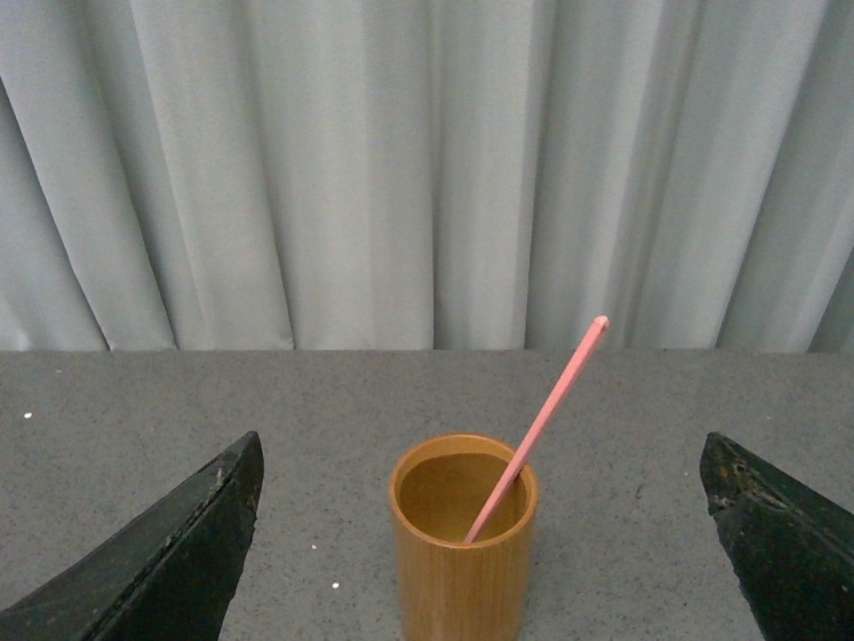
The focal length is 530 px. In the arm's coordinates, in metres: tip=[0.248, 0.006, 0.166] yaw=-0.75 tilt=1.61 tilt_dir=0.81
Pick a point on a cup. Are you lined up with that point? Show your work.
Cup: at (461, 590)
Where the gripper would land if lowered vertically: below the image
Offset right in the image ~ 0.004 m
Offset up in the image ~ 0.104 m
Image right, in the arm's axes = (cos(yaw), sin(yaw)) = (cos(-0.75), sin(-0.75)) = (0.732, -0.682)
Image up, in the arm's axes = (-sin(yaw), cos(yaw)) = (0.682, 0.732)
Move = offset right * image right + offset up * image up = 0.004 * (0.732, -0.682) + 0.104 * (0.682, 0.732) = (0.074, 0.073) m
New position = tip + move = (0.248, 0.006) + (0.074, 0.073) = (0.322, 0.079) m
Distance to move = sqrt(0.074**2 + 0.073**2) = 0.104 m
Lined up (within 0.02 m)? 0.104 >= 0.02, so no
